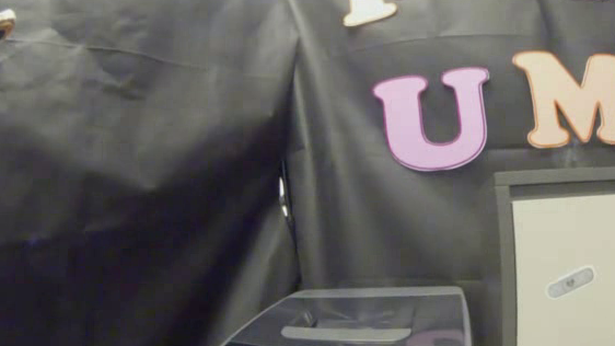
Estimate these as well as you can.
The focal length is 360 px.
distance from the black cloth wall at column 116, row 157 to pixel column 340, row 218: 49.0 centimetres.
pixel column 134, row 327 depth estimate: 51.5 centimetres.
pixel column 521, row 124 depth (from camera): 65.9 centimetres.
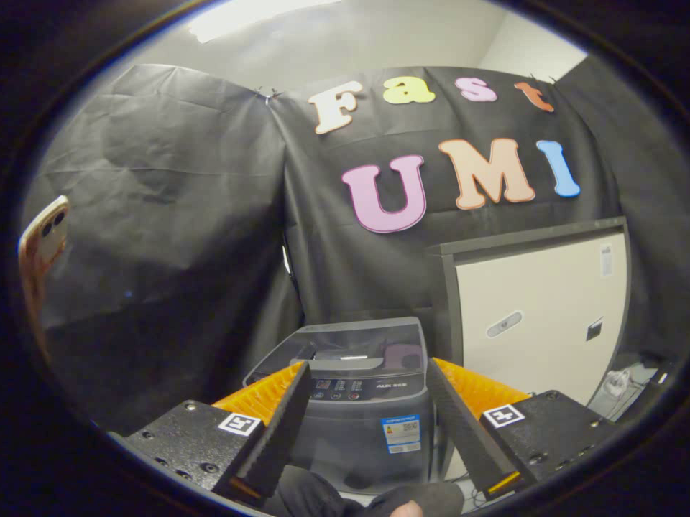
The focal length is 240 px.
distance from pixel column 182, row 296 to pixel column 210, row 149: 45.8 centimetres.
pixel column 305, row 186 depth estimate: 77.2 centimetres.
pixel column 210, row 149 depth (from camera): 52.3 centimetres.
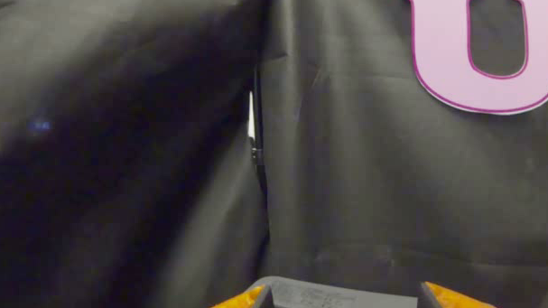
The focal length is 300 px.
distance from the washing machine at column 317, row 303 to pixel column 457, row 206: 26.3 centimetres.
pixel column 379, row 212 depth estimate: 44.1 centimetres.
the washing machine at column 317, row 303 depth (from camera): 34.9 centimetres.
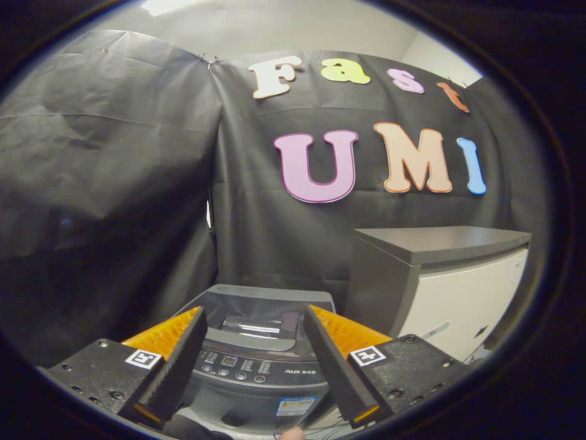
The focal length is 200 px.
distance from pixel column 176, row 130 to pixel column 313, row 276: 67.6 centimetres.
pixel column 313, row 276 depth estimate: 65.1 centimetres.
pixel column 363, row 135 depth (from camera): 54.4 centimetres.
